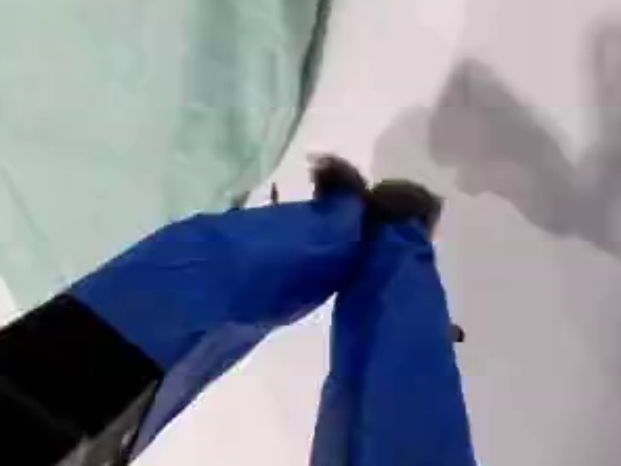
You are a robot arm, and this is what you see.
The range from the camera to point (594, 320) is 7 inches.
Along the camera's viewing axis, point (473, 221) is 7 inches out.
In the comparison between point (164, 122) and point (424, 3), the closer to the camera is point (424, 3).
